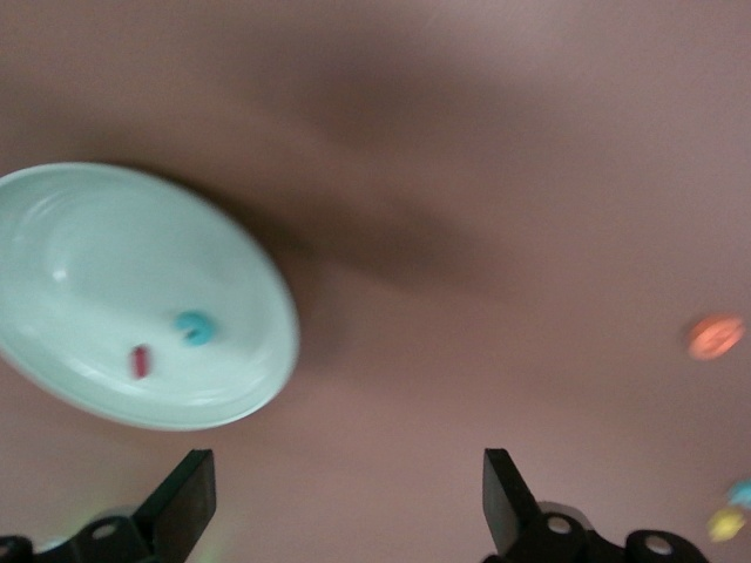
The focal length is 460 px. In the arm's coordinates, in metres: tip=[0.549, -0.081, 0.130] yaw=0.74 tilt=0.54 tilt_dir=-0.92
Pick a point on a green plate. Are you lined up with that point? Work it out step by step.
Green plate: pixel (252, 282)
Where the gripper would land: (372, 258)
Gap right in the picture ≈ -0.073 m
Gap up in the picture ≈ -0.012 m
Picture right, in the arm's axes = (cos(yaw), sin(yaw)) = (cos(0.74), sin(0.74)) = (0.738, 0.674)
Picture up, in the arm's axes = (-sin(yaw), cos(yaw)) = (-0.674, 0.738)
Move = gap right · picture right + gap up · picture up = -0.073 · (0.738, 0.674) + (-0.012) · (-0.674, 0.738) = (-0.046, -0.058) m
Goal = tip + move = (0.549, -0.081) + (-0.046, -0.058) = (0.503, -0.139) m
Distance to move = √((-0.046)² + (-0.058)²) = 0.074 m
Lined up (within 0.02 m)? 0.074 ≥ 0.02, so no
